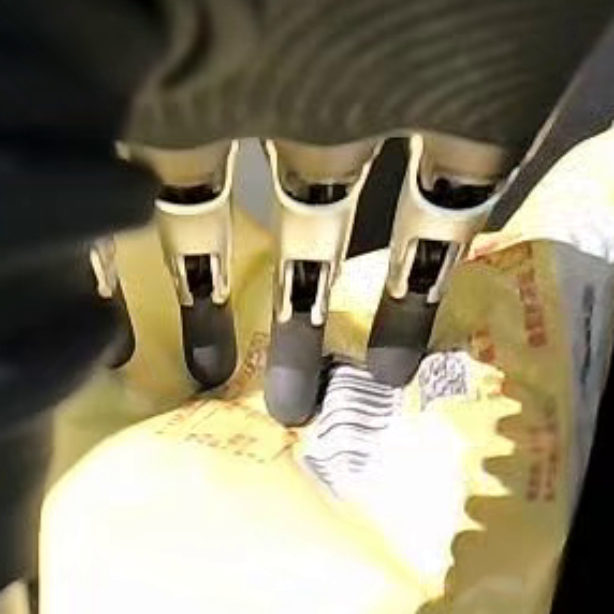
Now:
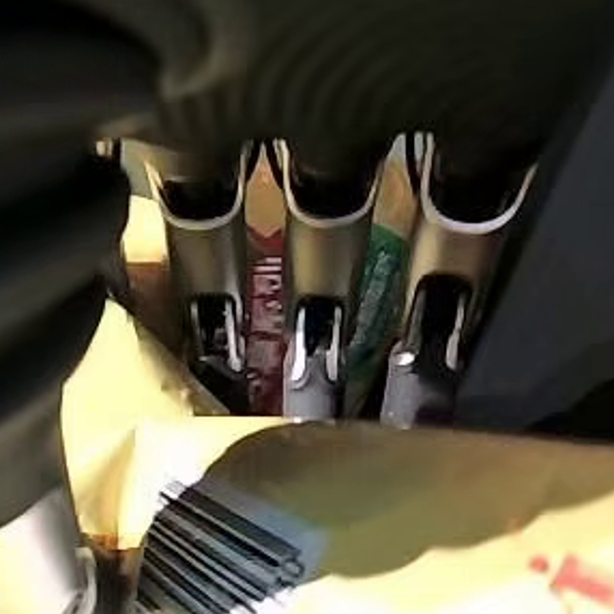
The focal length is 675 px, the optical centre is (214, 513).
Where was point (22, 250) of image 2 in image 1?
on the gripper
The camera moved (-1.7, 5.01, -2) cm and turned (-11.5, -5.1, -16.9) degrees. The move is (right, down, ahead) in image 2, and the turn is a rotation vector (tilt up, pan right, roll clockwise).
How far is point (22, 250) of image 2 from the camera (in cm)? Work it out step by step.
Same point in image 1: it moves with the camera, so can't triangulate
Depth ≈ 5.2 cm
